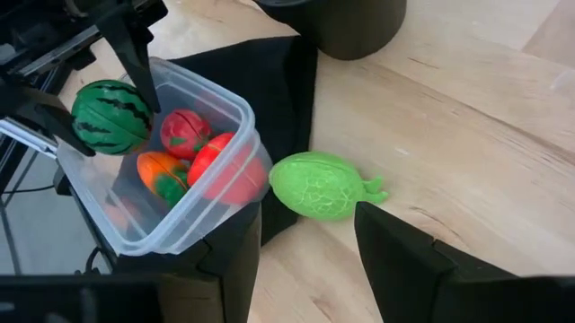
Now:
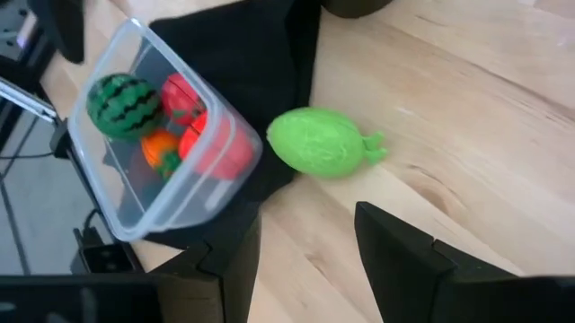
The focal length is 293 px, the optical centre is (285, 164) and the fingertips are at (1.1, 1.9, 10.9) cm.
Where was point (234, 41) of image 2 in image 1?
[234, 82]
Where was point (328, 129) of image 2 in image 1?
[329, 175]
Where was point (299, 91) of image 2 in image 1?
[298, 137]
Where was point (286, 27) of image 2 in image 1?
[284, 68]
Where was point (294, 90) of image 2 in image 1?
[293, 135]
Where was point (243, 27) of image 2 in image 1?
[243, 68]
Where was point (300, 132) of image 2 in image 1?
[301, 177]
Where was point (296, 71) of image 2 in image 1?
[294, 114]
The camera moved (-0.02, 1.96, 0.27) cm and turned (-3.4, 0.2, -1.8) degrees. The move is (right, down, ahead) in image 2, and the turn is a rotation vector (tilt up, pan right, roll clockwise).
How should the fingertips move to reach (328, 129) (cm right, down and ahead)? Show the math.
Same point in image 1: (329, 175)
Lens distortion: small
Corrected for the turn = (329, 175) rotated by (3.4, -0.2, 1.8) degrees = (328, 159)
Parallax in y = 159 - 129 = 30 px
Pixels from centre = 159 - 164 = -5 px
Depth = (focal length * move down - pixels from centre * move ahead) / parallax = (293 * 1.96 - (-5) * 0.27) / 30 = (574.28 - (-1.35)) / 30 = 575.63 / 30 = 19.2 cm
Right of the camera = (x - centre x) * depth / focal length = (328 - 285) * 19.2 / 293 = 2.8 cm
Down from the camera = (y - centre y) * depth / focal length = (129 - 164) * 19.2 / 293 = -2.3 cm
From the fingertips = (right, down, depth) - fingertips = (2.8, -2.3, 19.2) - (1.1, 1.9, 10.9) = (1.7, -4.2, 8.3) cm
Is that point where the fingertips would close? no
